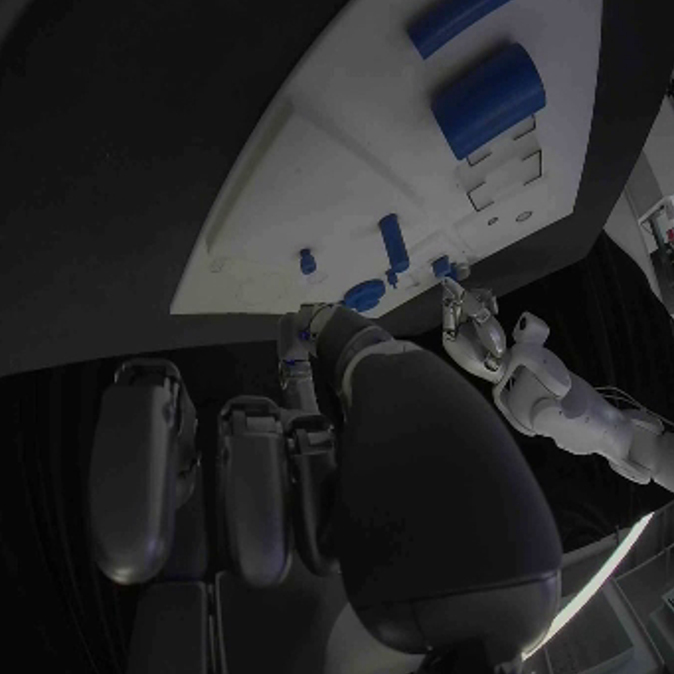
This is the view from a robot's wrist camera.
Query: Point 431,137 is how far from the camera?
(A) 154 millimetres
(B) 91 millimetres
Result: (A) 154 millimetres
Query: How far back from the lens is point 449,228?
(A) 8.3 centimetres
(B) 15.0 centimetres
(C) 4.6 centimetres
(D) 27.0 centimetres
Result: (D) 27.0 centimetres
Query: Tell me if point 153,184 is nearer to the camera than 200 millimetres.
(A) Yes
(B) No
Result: (A) Yes
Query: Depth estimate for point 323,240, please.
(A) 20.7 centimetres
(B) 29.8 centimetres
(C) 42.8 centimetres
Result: (A) 20.7 centimetres
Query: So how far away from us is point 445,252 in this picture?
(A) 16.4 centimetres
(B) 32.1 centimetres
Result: (B) 32.1 centimetres
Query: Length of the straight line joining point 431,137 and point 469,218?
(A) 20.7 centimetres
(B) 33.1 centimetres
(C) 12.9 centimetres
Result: (C) 12.9 centimetres
